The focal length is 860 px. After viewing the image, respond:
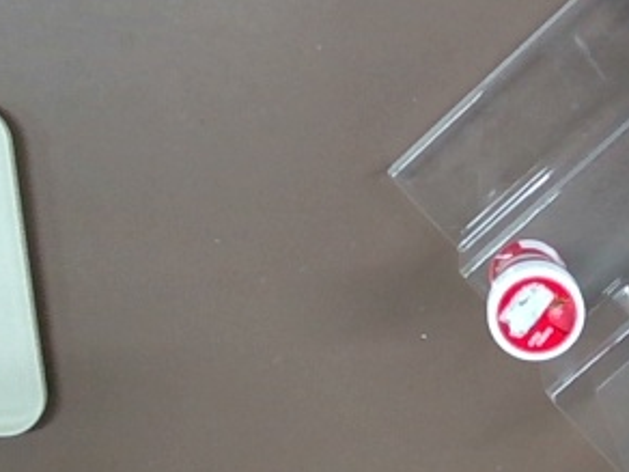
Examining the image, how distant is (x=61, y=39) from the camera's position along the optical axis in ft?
2.145

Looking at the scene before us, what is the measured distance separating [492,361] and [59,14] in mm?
403

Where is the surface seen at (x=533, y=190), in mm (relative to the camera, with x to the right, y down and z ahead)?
(158, -33, 609)

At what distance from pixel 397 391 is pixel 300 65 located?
0.837 ft

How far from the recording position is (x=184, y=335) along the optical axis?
26.93 inches

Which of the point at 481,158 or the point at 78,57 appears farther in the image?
the point at 78,57

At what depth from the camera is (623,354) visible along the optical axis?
588 millimetres

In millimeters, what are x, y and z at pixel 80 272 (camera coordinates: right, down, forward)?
(-172, 27, 689)

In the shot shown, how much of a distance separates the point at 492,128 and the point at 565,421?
0.765 feet

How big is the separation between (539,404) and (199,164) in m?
0.313

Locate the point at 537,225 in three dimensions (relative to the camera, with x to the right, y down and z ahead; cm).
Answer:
(16.2, -0.8, 61.3)

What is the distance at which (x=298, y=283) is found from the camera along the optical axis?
658 mm

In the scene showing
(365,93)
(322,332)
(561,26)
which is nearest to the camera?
(561,26)

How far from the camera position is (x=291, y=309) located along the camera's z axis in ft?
2.172

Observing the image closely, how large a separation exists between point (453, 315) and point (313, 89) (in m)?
0.197

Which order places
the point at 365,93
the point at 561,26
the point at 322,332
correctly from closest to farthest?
the point at 561,26
the point at 365,93
the point at 322,332

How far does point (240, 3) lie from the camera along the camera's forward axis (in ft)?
2.039

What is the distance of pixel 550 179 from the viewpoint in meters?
0.605

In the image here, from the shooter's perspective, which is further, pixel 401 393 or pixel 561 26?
pixel 401 393

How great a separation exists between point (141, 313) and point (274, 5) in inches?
9.99

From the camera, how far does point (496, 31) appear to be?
59.2 centimetres

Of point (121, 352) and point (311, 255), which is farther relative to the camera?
point (121, 352)

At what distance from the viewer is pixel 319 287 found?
655 mm
